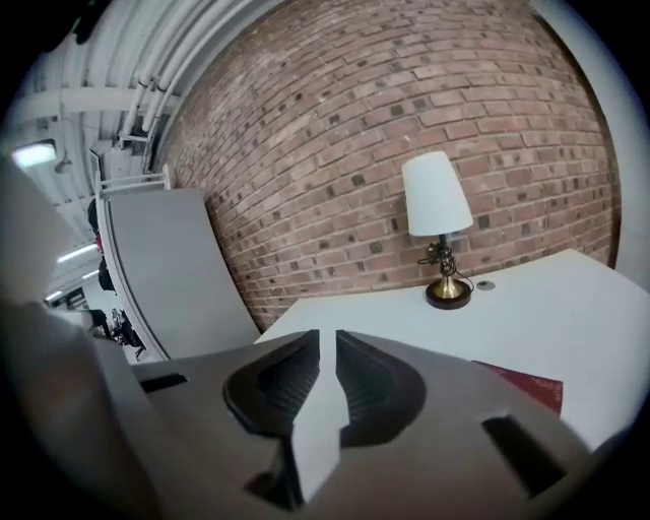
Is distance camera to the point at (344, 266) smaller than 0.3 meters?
No.
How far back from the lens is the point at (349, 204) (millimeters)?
About 509 millimeters.
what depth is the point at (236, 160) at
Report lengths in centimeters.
Looks like 63.3 centimeters.
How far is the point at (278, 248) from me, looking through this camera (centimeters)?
68.9 centimeters, roughly.
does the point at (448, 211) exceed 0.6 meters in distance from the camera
No.
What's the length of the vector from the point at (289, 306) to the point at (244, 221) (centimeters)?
My estimate is 50.5 centimeters.
